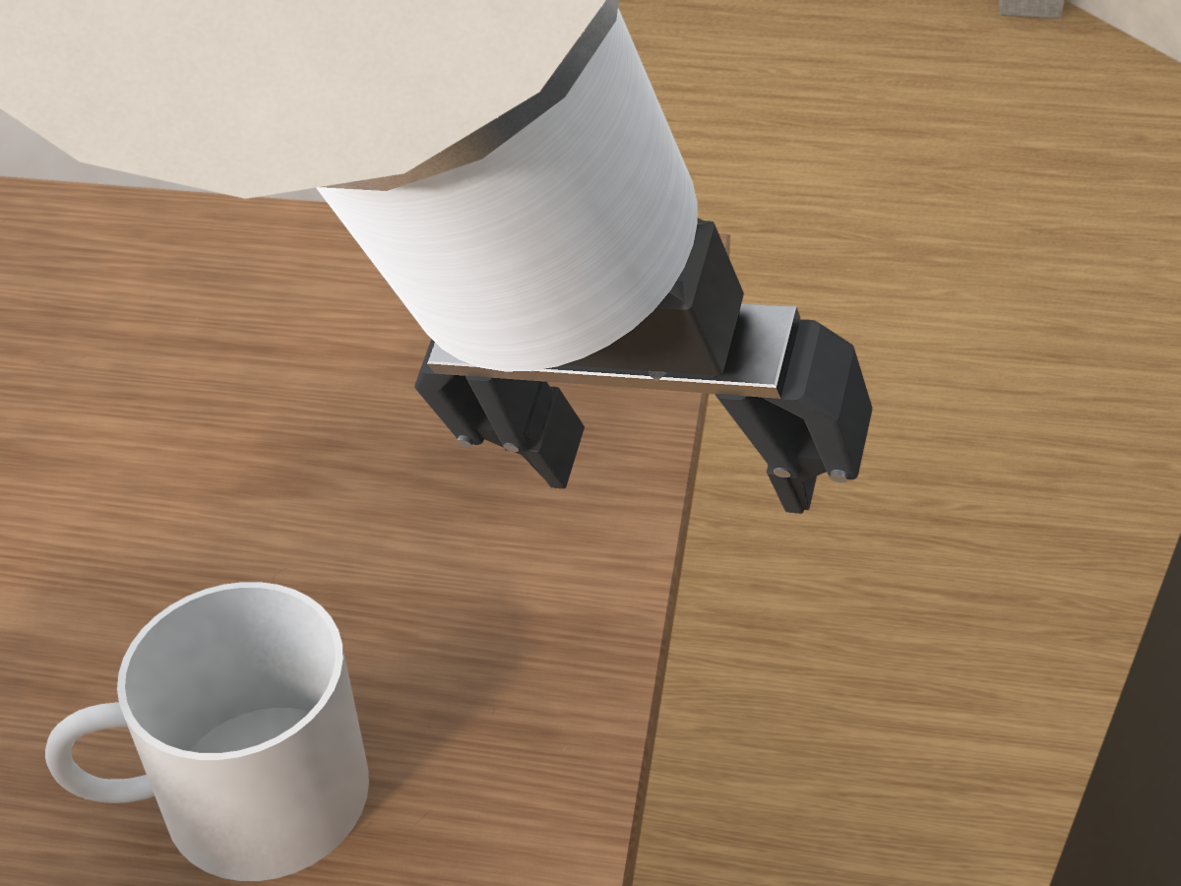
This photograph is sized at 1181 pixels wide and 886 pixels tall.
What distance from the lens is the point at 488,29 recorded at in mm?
213

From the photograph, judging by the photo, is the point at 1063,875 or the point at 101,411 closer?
the point at 101,411

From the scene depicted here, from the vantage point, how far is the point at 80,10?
0.647 feet

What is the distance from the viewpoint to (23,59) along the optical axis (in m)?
0.20

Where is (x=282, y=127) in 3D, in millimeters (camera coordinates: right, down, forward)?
(-44, -45, 216)

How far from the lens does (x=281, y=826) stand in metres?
0.60

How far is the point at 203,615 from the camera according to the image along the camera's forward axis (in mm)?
633

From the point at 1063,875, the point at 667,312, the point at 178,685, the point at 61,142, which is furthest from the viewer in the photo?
the point at 1063,875

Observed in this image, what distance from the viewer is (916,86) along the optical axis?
2.75 metres

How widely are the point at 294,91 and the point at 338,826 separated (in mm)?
474

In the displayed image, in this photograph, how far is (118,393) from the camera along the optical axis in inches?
33.57

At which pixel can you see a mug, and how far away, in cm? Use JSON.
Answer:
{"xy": [227, 701], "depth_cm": 67.4}

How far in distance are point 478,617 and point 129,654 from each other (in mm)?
181

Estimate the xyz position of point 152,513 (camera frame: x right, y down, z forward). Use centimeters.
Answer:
(-22.9, 3.7, 78.3)

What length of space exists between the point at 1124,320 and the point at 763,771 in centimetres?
99.8

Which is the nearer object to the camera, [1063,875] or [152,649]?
[152,649]

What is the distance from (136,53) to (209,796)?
1.428ft

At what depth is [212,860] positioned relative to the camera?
621 millimetres
